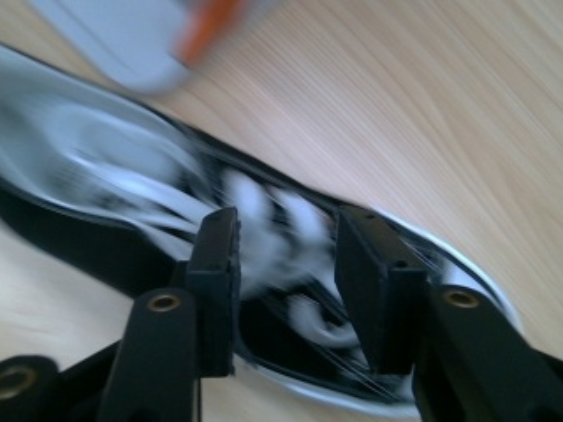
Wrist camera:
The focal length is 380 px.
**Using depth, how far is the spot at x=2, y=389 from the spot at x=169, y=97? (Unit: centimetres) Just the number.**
17

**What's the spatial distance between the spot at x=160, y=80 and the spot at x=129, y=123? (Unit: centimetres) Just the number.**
3

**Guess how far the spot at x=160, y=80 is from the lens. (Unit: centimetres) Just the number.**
19

